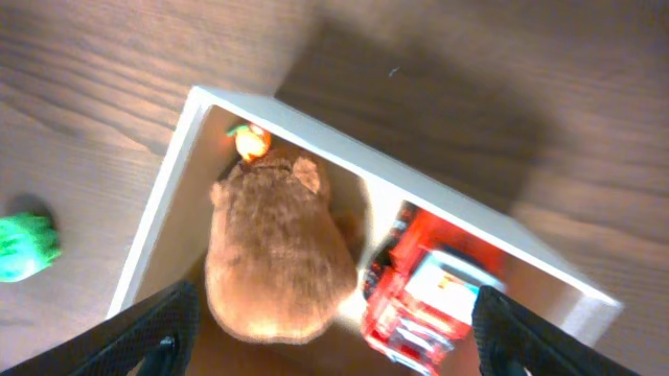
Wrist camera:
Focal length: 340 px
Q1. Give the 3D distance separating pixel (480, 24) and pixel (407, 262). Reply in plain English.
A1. It comes to 6.1 inches.

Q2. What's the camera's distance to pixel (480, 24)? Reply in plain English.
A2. I'd estimate 8.4 inches.

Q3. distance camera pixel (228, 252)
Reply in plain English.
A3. The depth is 7.0 inches.

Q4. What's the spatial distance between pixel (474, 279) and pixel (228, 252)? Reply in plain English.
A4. It's about 5.1 inches.

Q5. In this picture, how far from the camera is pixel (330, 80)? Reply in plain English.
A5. Maybe 9.1 inches.

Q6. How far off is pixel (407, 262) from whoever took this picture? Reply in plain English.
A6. I'd say 7.6 inches.

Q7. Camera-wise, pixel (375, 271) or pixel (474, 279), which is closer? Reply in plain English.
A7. Going with pixel (474, 279).

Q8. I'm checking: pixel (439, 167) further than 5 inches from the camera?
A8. yes

